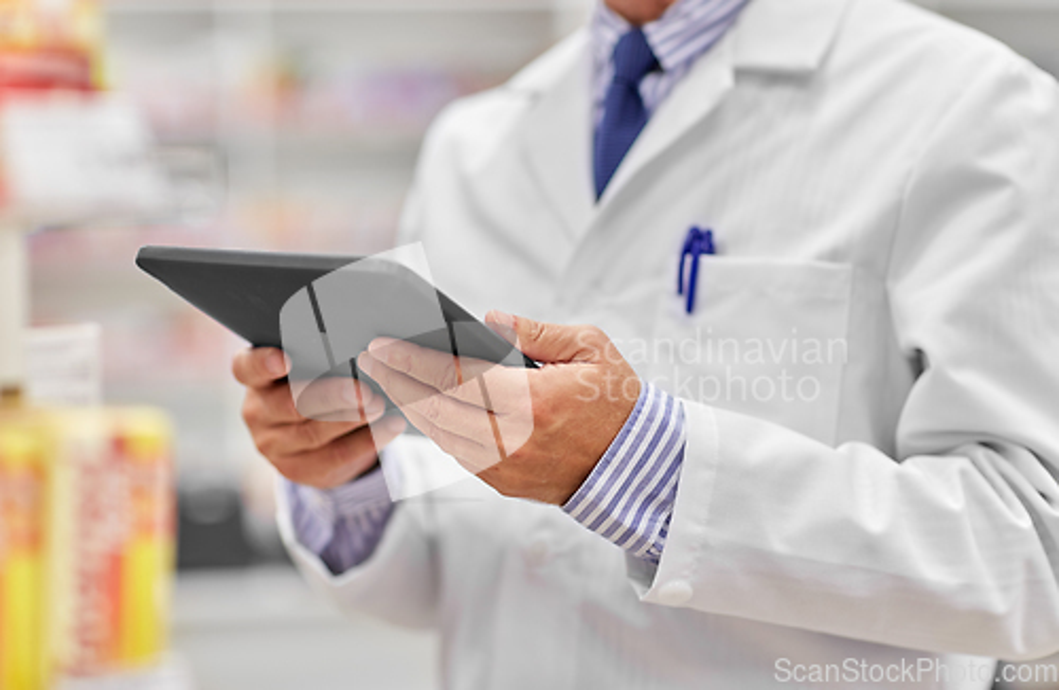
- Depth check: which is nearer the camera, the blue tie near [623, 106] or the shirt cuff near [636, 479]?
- the shirt cuff
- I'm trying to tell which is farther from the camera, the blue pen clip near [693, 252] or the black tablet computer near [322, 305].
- the blue pen clip
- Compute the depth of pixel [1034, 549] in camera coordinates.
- 0.901 m
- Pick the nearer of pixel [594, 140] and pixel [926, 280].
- pixel [926, 280]
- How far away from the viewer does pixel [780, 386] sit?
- 0.989 m
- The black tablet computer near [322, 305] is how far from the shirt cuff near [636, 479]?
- 0.213 m
